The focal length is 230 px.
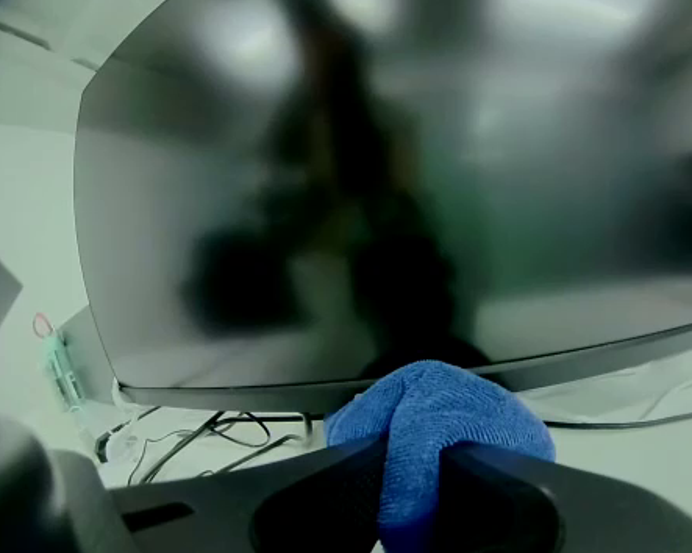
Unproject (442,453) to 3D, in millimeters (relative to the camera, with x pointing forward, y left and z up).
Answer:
(62, -31, -61)

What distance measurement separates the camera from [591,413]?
0.367 ft

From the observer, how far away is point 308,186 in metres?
0.122

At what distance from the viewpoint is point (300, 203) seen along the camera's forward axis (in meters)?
0.125

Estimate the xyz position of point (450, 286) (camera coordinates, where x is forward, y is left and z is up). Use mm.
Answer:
(100, -47, -4)

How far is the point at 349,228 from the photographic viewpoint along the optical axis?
0.341 ft

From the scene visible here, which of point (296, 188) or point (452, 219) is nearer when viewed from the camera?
point (452, 219)

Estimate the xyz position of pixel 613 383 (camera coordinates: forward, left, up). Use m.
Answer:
(0.128, -0.274, -0.101)

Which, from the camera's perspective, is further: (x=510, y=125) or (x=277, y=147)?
(x=277, y=147)

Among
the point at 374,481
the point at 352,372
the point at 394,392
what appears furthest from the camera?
the point at 352,372

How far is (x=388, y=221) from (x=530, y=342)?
89mm

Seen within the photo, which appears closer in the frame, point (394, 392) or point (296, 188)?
point (394, 392)

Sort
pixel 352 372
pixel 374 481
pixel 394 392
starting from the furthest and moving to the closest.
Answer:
pixel 352 372 > pixel 394 392 > pixel 374 481

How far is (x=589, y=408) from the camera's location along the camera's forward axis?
117mm

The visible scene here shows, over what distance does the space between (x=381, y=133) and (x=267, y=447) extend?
298 mm

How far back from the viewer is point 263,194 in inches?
5.13

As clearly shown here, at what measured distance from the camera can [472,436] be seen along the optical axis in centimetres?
6.6

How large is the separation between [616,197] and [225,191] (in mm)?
206

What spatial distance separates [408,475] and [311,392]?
73 mm

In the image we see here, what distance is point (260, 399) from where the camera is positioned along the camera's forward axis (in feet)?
0.446

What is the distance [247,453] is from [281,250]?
24.0cm

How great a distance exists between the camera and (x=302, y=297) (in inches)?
4.97

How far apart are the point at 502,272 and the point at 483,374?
51 mm
